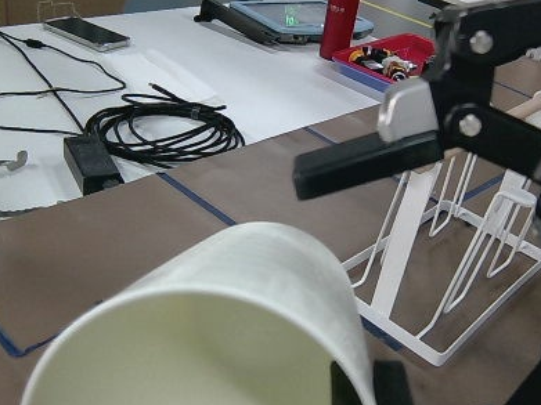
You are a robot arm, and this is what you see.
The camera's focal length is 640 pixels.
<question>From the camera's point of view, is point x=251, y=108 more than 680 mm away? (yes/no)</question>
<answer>Yes.</answer>
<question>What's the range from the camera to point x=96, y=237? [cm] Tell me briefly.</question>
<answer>The estimated depth of point x=96, y=237 from the camera is 62.4 cm.</answer>
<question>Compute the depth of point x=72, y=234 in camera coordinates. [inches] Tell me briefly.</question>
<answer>Measured from the camera, point x=72, y=234 is 24.6 in away.</answer>
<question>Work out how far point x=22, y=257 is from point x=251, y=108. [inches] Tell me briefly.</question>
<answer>From point x=22, y=257 to point x=251, y=108 it is 22.7 in.</answer>
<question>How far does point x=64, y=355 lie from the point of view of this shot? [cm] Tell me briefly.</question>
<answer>Relative to the camera, point x=64, y=355 sits at a depth of 16.8 cm.</answer>
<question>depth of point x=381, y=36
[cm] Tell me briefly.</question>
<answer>Point x=381, y=36 is at a depth of 149.4 cm.</answer>
